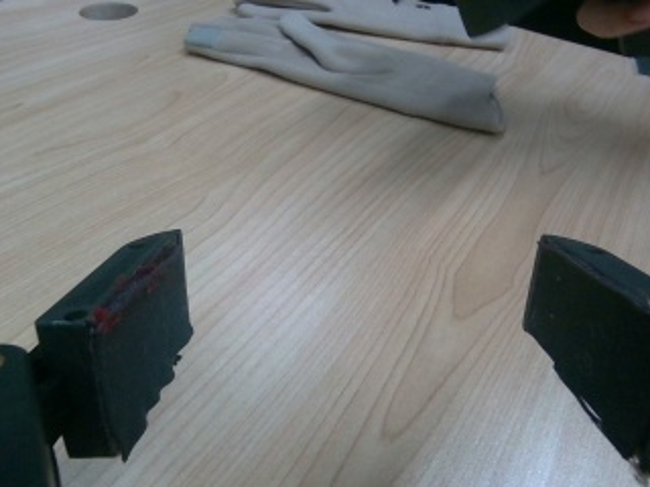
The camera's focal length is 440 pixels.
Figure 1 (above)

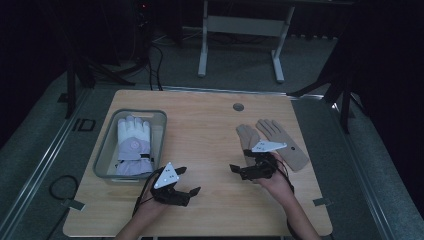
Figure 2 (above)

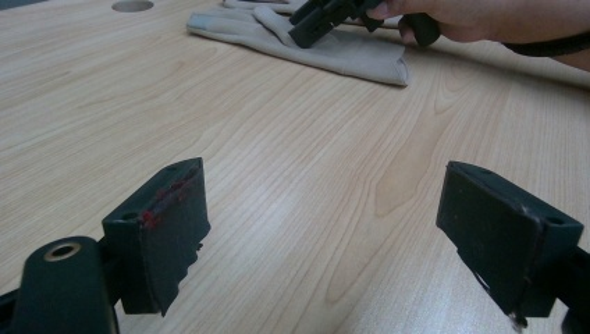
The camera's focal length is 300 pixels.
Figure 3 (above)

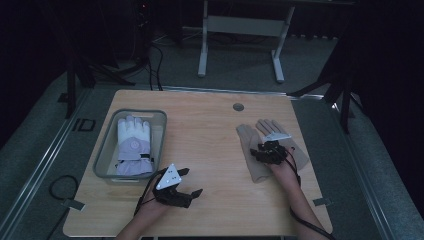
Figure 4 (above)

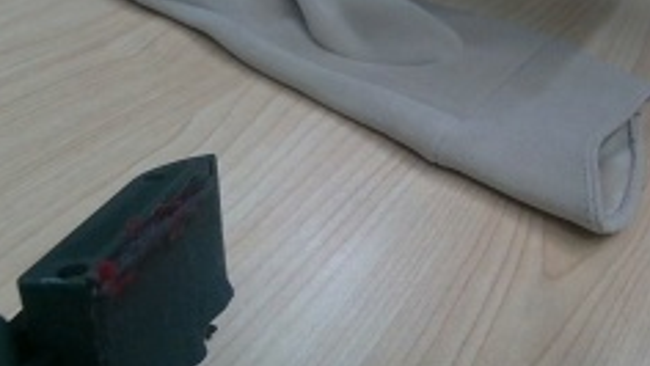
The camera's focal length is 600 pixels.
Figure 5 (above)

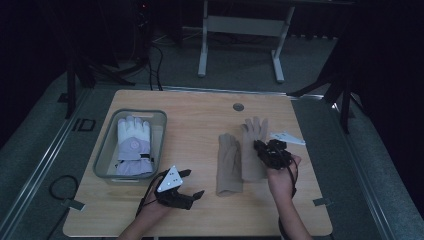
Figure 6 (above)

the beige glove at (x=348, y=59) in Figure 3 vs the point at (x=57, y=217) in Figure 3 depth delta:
141 mm
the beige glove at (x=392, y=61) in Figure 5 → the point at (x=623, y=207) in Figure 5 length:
106 mm
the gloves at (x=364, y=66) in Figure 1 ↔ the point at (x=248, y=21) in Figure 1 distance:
109 mm
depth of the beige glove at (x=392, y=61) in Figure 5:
236 mm
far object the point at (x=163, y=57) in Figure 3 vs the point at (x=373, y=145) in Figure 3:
The point at (x=163, y=57) in Figure 3
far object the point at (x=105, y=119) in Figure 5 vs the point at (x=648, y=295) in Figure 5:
The point at (x=105, y=119) in Figure 5
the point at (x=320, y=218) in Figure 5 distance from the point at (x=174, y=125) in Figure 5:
68 mm
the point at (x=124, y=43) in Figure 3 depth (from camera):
306 mm
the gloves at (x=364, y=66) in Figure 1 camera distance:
320 mm
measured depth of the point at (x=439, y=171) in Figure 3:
200 mm
